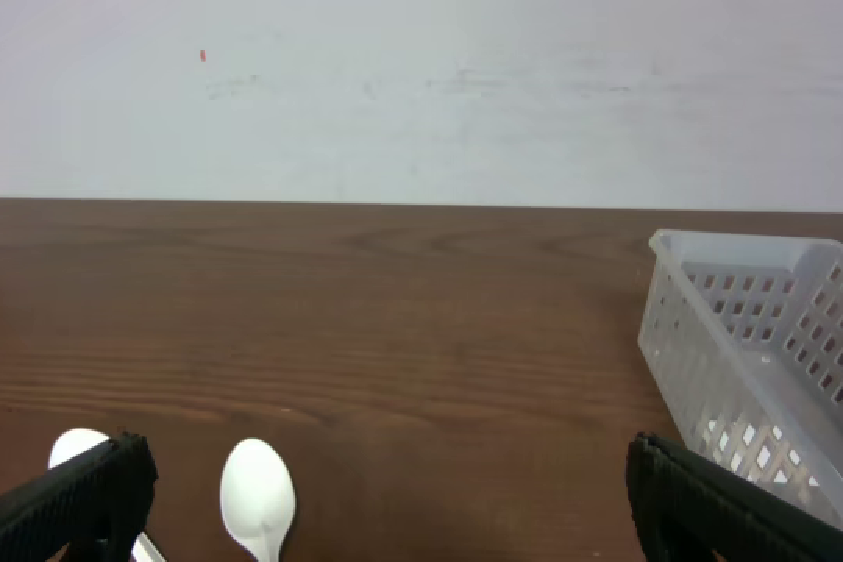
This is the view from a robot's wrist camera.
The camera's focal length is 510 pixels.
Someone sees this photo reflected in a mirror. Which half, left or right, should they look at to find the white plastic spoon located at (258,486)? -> right
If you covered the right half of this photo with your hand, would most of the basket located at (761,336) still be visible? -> no
